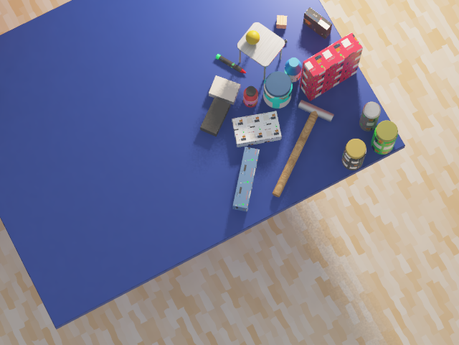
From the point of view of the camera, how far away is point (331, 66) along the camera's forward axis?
3970 mm

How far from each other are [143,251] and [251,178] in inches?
15.37

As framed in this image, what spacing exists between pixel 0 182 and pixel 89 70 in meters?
0.44

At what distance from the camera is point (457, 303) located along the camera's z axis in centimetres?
467.7

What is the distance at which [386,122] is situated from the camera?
13.146 feet

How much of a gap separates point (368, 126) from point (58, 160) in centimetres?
94.7

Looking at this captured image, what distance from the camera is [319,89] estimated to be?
161.96 inches

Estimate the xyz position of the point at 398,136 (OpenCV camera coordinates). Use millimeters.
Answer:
(516, -111, 4140)

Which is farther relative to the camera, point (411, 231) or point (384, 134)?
point (411, 231)

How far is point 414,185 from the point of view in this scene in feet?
15.72

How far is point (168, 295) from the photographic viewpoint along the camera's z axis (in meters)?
4.69

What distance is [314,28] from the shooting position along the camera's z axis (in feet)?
13.81

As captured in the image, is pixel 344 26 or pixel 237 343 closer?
pixel 237 343

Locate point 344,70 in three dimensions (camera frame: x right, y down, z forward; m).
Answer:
(0.347, -0.308, 4.086)

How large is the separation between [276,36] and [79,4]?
2.132ft

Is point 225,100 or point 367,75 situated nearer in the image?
point 225,100

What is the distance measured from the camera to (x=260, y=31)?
13.396 ft
